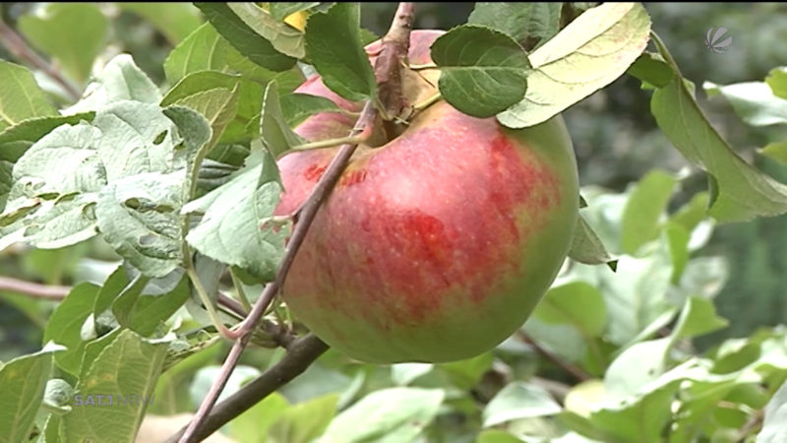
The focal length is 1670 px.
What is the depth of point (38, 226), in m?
0.43
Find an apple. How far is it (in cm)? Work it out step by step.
Position in the image: (429, 228)
Edges: (290, 308), (571, 146)
Span in the image = √((571 - 290)² + (308 - 146)²) = 324 px
Physical span ≈ 8.0 cm
Distance from the camera = focal length × physical span / span in the image = 1670 × 8.0 / 324 = 41.2 cm
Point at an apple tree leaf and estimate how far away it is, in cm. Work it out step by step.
Position in the image: (221, 60)
Edges: (172, 50), (303, 79)
Span in the image = √((303 - 172)² + (79 - 50)²) = 134 px
Physical span ≈ 4.0 cm
Distance from the camera = focal length × physical span / span in the image = 1670 × 4.0 / 134 = 49.9 cm
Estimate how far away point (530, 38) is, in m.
0.42
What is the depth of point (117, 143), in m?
0.42
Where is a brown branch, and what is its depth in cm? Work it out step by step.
Position in the image: (554, 357)
Edges: (516, 333), (589, 379)
Span in the image = √((589 - 516)² + (379 - 333)²) = 86 px
Physical span ≈ 3.8 cm
Distance from the camera = focal length × physical span / span in the image = 1670 × 3.8 / 86 = 73.8 cm
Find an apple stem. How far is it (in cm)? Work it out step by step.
Position in the image: (331, 143)
Edges: (290, 148), (368, 137)
Span in the image = √((368 - 290)² + (148 - 137)²) = 79 px
Physical span ≈ 1.9 cm
Distance from the camera = focal length × physical span / span in the image = 1670 × 1.9 / 79 = 40.2 cm
